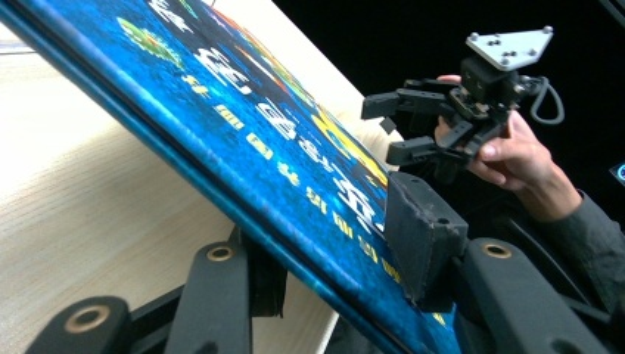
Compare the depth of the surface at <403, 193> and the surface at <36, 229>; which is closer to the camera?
The surface at <403, 193> is in front.

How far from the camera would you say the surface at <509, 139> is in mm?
Around 311 mm.

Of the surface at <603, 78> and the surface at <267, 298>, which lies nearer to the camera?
The nearer one is the surface at <267, 298>.

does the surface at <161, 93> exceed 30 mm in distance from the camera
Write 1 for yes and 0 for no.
1

